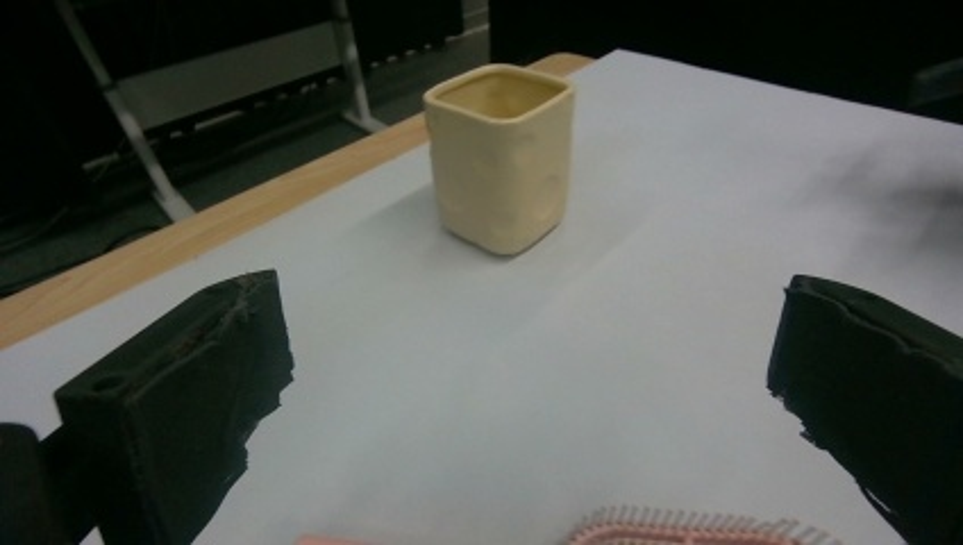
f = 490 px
The longest side of the cup at (503, 155) is approximately 5.5 inches.
The cup at (503, 155) is approximately 3.8 inches in width.
The cup at (503, 155) has a depth from the camera of 12.0 inches.
